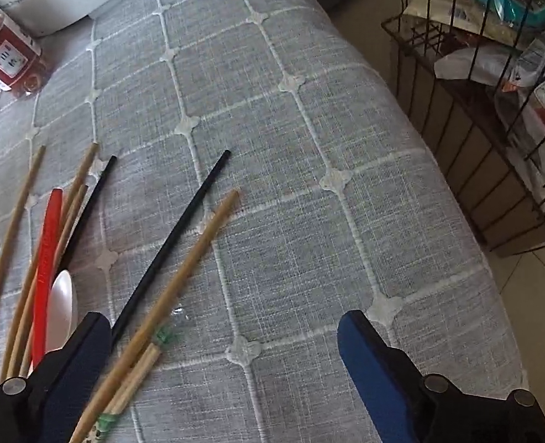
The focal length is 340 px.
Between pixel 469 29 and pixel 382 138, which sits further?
pixel 469 29

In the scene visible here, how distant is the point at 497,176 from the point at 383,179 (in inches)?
8.41

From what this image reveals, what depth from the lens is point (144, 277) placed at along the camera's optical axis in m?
0.18

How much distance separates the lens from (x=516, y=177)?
0.26m

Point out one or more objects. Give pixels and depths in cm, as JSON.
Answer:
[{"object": "white spoon", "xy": [61, 306], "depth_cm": 17.2}]

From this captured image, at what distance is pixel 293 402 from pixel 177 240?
0.11 metres

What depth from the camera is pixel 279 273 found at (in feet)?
0.56

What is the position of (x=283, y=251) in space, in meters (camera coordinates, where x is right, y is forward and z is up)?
(0.006, 0.172, -0.015)

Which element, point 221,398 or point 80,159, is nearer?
point 221,398

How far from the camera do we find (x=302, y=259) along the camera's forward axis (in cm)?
16.9

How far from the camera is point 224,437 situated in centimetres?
14.7

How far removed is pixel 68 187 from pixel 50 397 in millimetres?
193

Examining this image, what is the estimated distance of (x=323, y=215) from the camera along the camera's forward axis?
0.17 m

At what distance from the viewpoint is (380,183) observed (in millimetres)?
171

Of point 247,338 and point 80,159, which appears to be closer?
point 247,338

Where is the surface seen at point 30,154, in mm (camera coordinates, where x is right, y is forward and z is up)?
(-206, 235, 59)

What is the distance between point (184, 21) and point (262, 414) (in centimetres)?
28.2

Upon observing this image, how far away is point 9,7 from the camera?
208 millimetres
